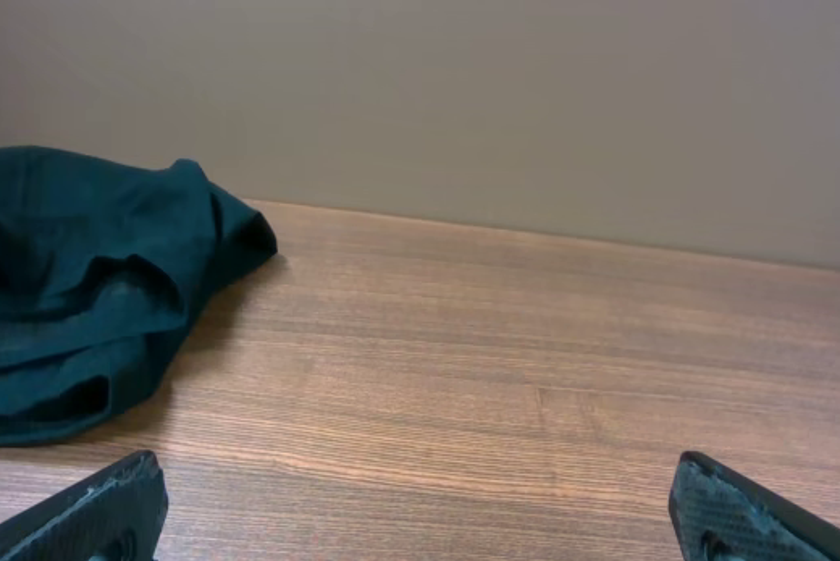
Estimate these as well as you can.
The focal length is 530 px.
The gap from the gripper tips to the black fabric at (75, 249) is around 39 cm.
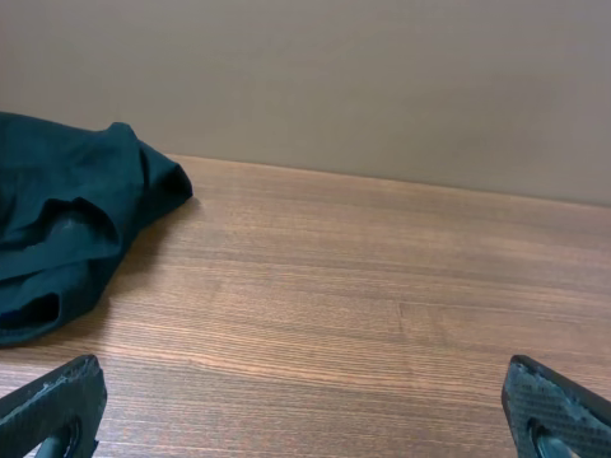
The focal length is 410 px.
The gap from the gripper tips to the fabric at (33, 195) is around 39 cm.
